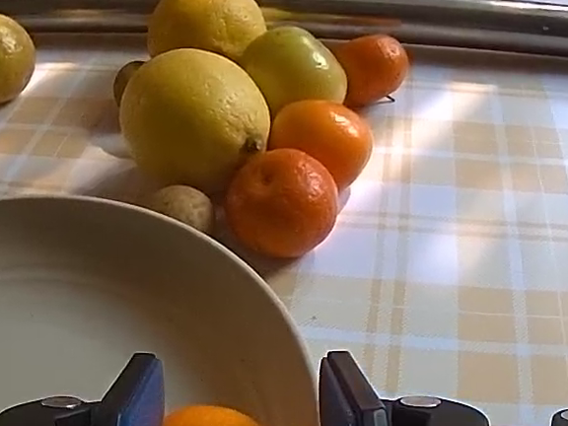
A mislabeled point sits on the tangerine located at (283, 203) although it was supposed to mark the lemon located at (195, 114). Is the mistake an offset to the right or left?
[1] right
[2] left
[1] right
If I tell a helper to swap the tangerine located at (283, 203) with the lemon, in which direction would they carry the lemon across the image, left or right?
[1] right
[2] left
[1] right
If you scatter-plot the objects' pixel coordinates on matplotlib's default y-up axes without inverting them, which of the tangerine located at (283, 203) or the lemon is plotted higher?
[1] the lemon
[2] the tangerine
[2] the tangerine
